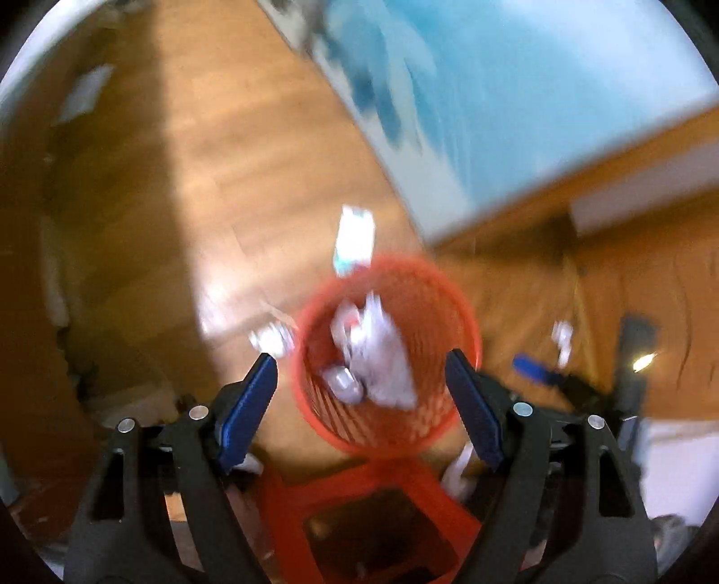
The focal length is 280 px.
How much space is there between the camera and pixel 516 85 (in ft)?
0.922

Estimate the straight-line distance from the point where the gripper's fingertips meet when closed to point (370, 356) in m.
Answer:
0.380

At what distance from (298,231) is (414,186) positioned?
0.950ft

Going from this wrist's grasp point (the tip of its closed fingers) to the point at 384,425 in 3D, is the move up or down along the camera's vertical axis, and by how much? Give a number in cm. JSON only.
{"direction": "down", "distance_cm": 18.8}

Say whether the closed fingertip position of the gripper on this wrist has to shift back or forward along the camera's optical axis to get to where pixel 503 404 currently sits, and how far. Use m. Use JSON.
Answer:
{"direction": "back", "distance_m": 0.053}

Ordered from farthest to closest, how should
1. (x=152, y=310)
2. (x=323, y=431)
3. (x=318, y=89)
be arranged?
(x=318, y=89), (x=152, y=310), (x=323, y=431)

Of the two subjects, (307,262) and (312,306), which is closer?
(312,306)

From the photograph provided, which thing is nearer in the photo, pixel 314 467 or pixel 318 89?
pixel 314 467

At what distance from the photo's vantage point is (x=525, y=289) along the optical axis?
0.766 metres

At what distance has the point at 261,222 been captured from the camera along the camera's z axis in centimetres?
54.5

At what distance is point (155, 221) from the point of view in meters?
0.464

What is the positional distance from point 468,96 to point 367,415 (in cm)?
58.5

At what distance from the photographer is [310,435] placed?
1.665 ft

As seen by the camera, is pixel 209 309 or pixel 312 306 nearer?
pixel 312 306

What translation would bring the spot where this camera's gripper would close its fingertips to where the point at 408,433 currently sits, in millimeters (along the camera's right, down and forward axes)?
(72, 184, 243)

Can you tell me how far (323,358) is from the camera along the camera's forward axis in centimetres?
51.2

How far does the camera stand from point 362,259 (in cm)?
60.2

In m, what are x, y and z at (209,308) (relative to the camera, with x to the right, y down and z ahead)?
(-0.296, 0.040, 0.485)

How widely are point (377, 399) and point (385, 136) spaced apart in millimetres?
595

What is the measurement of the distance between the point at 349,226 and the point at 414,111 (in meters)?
0.297

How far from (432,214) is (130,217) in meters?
0.701

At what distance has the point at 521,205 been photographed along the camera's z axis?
404 mm

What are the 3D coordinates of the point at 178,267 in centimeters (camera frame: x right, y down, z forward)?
(-36.9, -4.3, 47.3)

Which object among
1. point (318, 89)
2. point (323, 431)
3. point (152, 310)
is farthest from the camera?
point (318, 89)

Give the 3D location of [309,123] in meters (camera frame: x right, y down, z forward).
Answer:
(-0.132, -0.426, 0.617)

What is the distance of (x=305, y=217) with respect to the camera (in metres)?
0.578

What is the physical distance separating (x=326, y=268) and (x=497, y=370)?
54.0cm
